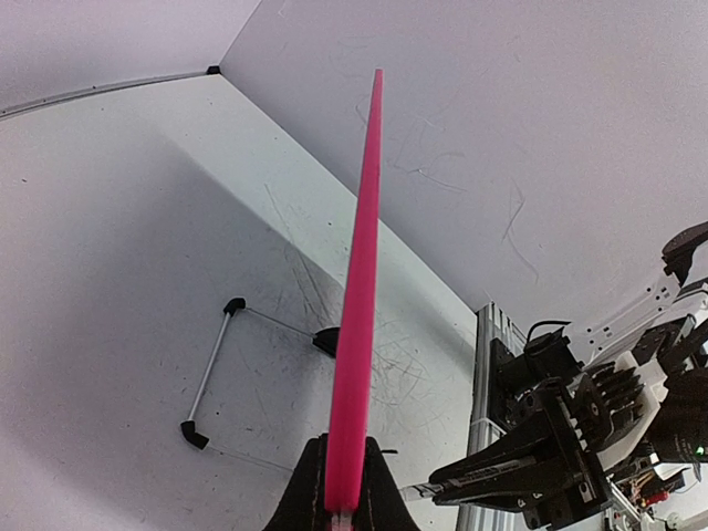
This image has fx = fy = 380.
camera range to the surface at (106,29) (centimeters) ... 36.4
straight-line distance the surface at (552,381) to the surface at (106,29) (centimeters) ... 61.5
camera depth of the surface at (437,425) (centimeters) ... 45.1
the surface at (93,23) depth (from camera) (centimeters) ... 33.6
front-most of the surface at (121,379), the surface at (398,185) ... surface at (121,379)
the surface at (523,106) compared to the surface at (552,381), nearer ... surface at (552,381)
